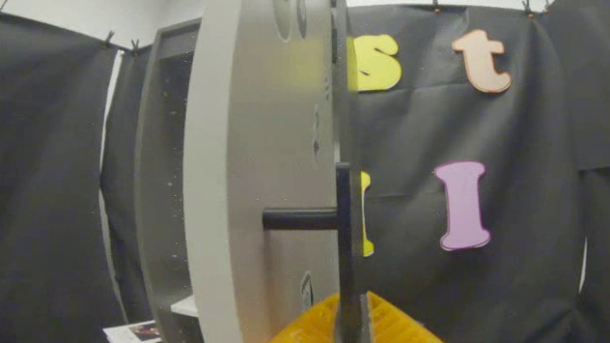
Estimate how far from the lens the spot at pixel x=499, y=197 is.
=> 35.0 in.
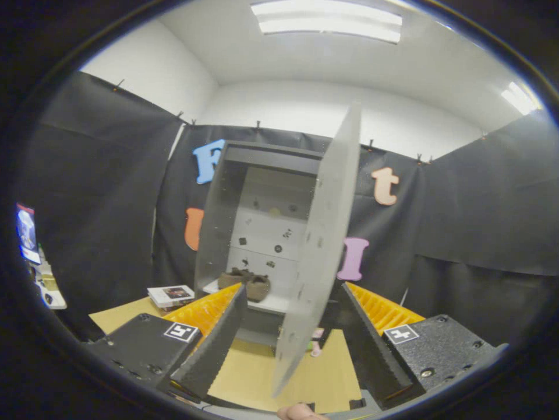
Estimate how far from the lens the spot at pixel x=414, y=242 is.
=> 40.0 in.
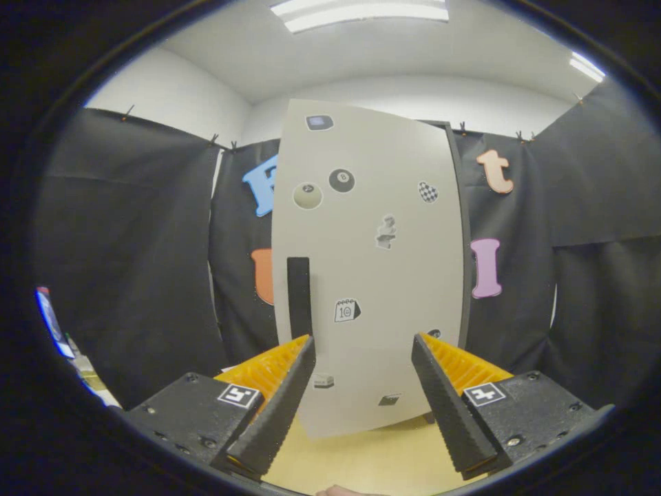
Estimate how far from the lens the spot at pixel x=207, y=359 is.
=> 38.2 in.
